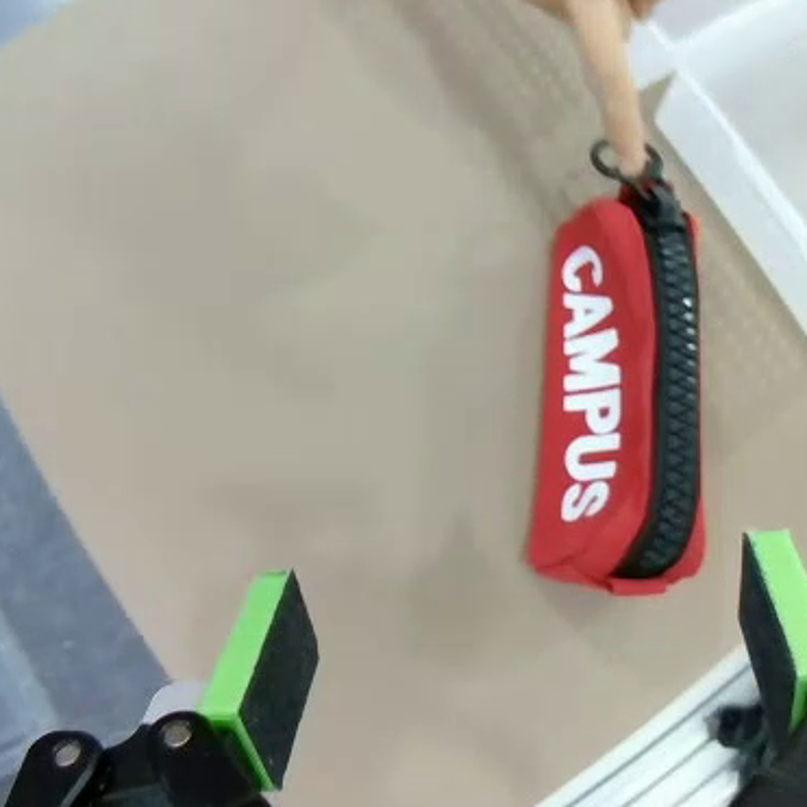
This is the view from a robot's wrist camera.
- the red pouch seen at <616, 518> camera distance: 354 mm
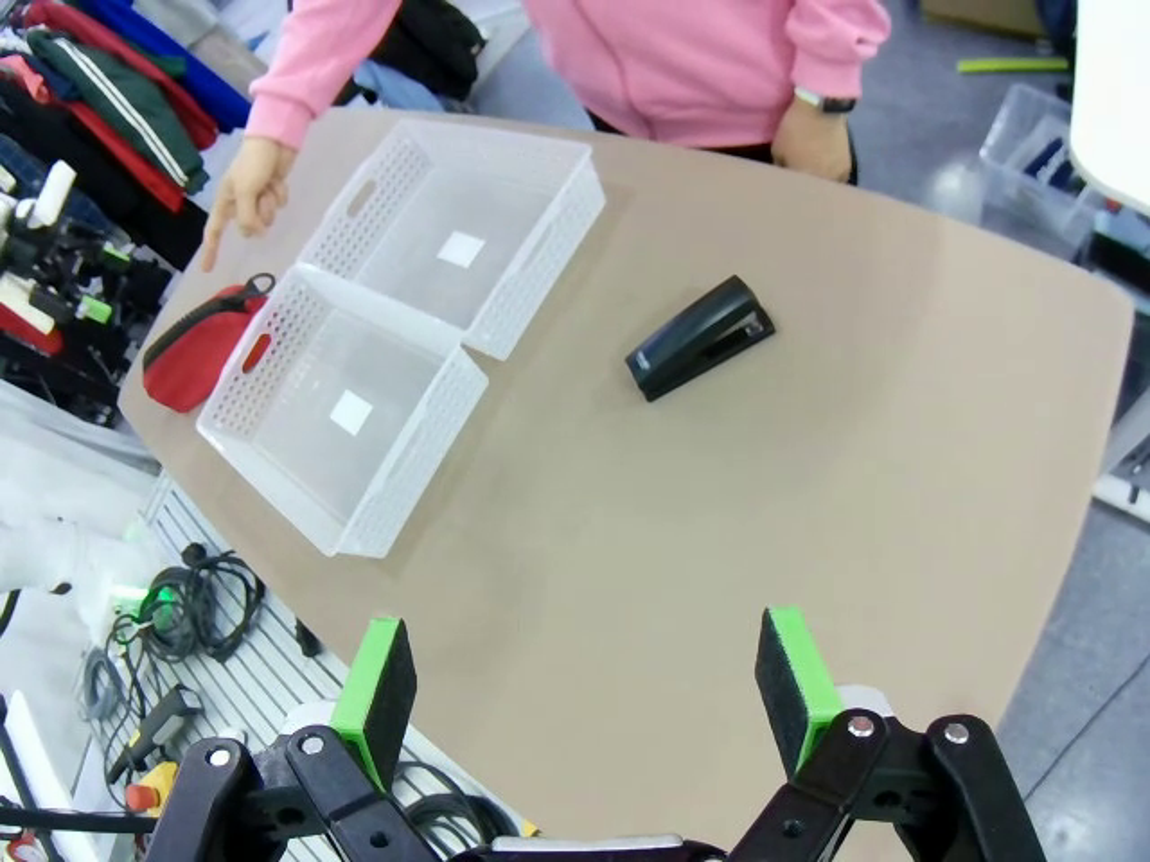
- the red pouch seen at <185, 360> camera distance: 733 mm
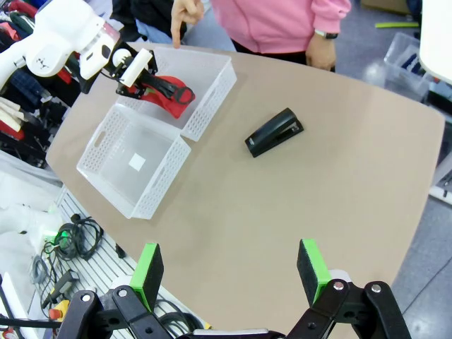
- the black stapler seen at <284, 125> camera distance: 471 mm
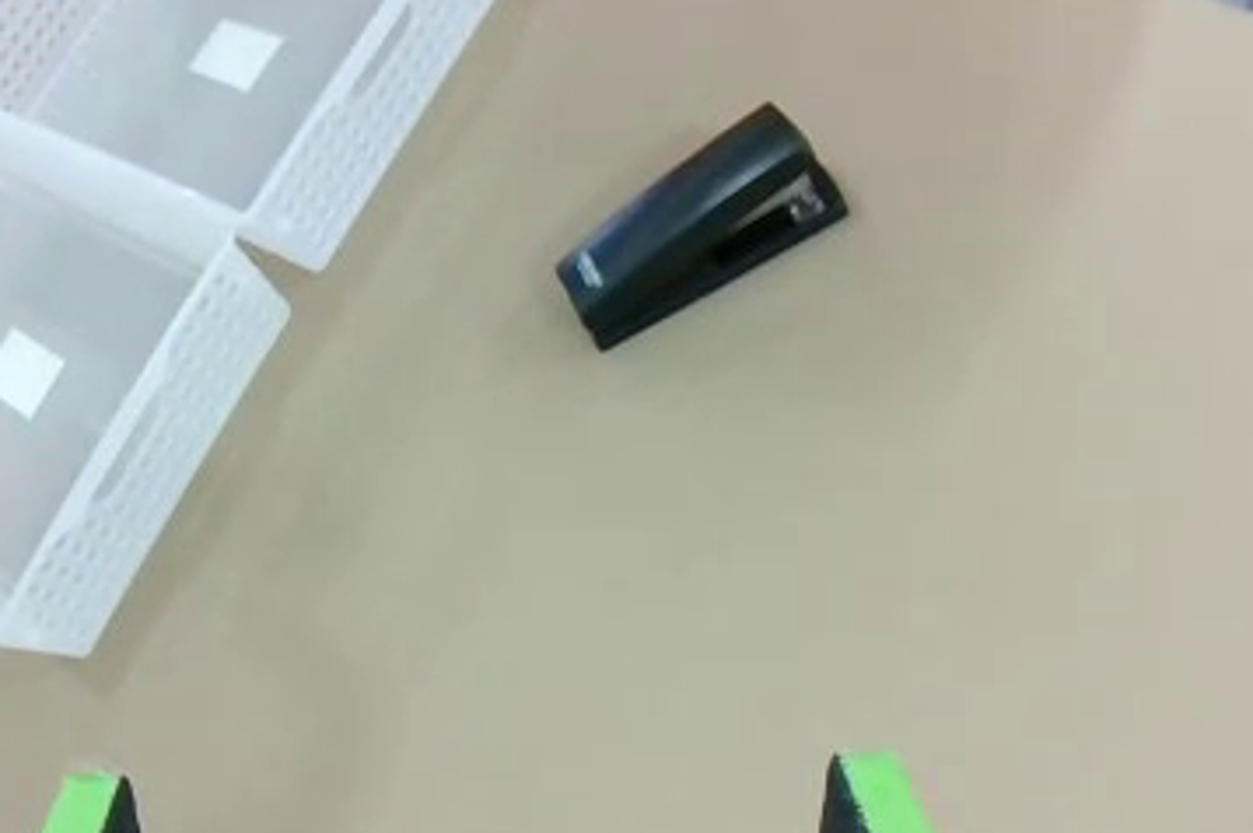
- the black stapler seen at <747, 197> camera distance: 474 mm
